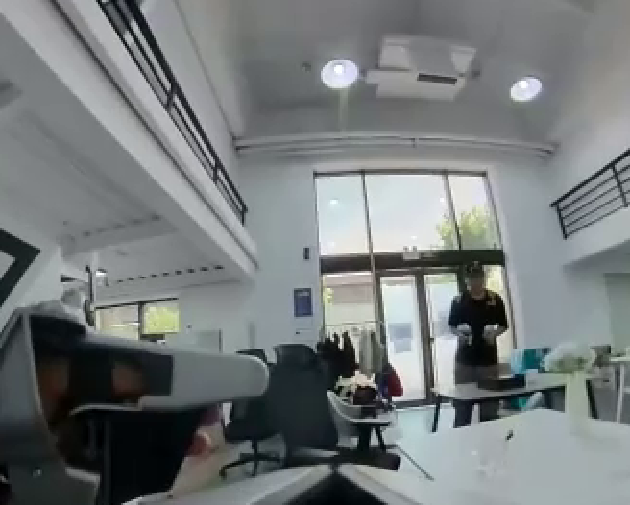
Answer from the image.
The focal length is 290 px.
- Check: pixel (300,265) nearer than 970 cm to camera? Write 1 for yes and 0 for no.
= 1
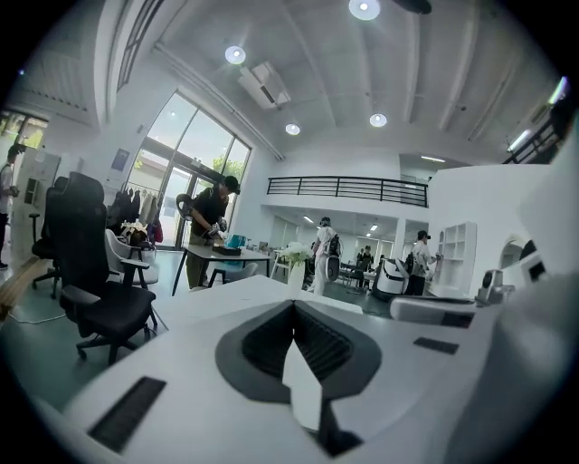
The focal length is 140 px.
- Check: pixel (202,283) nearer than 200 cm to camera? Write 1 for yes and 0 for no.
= 1
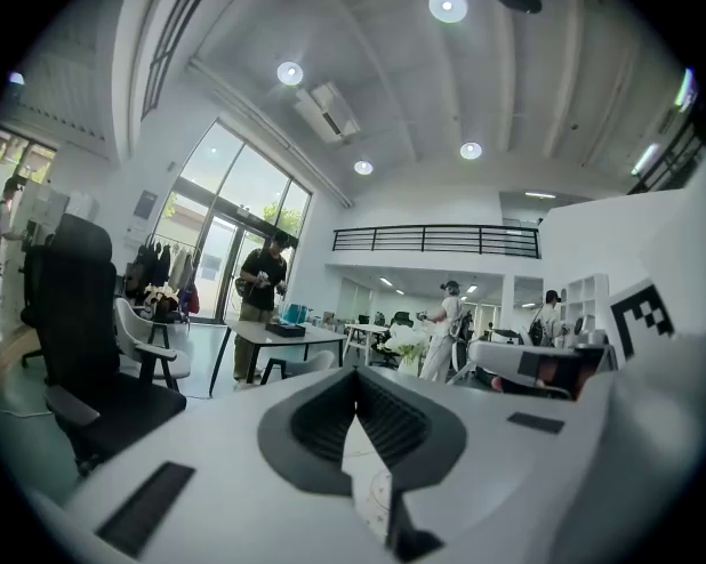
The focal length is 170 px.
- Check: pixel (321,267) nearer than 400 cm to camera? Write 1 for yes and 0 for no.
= 0
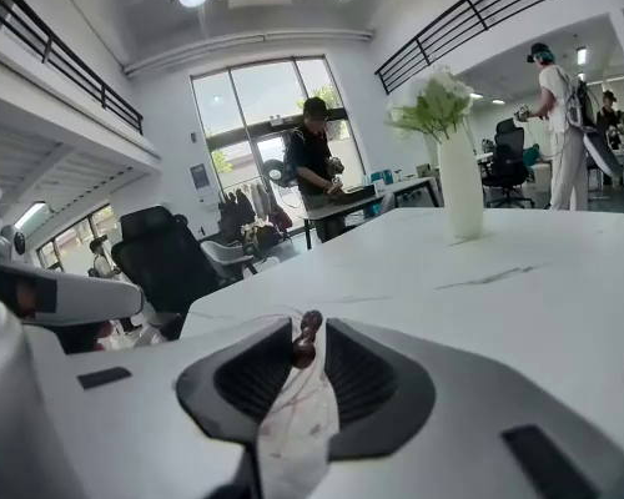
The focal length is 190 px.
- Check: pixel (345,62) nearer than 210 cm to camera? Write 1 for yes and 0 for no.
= 0
